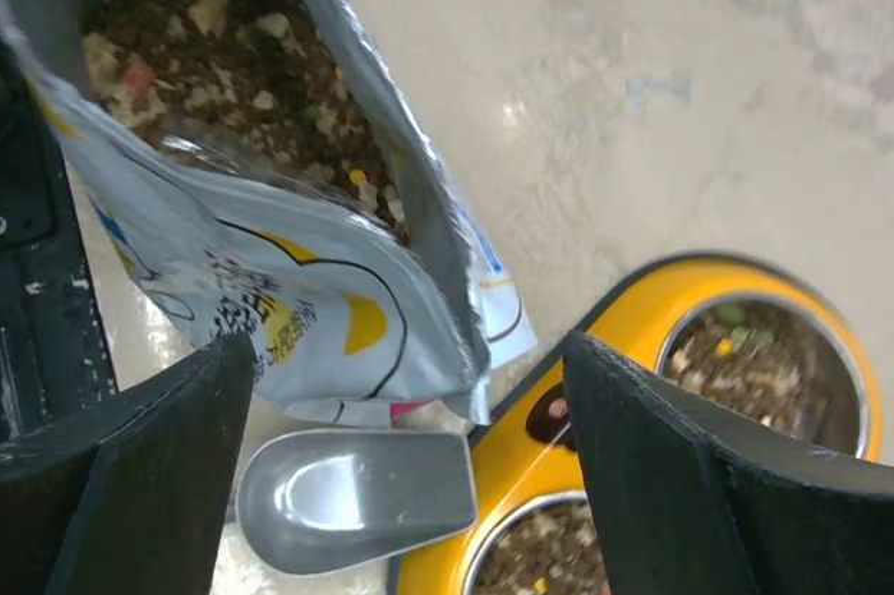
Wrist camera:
[INFO] range the yellow feeder at column 528, row 472 to the scoop at column 351, row 496: 11 cm
[INFO] range to the yellow feeder: 36 cm
[INFO] longest extent of the scoop: 15 cm
[INFO] the scoop span across: 8 cm
